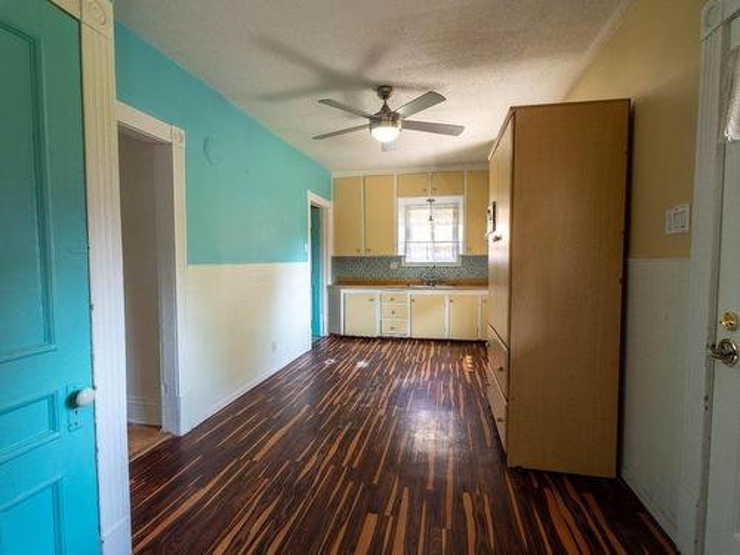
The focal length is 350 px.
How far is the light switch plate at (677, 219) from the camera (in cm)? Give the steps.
Opposite edges: (678, 204), (678, 234)
Actual size ≈ 12.6 cm
Size in the image = 234 - 204 = 30 px
Distance from the camera = focal length * actual size / size in the image = 350 * 12.6 / 30 = 147.0 cm
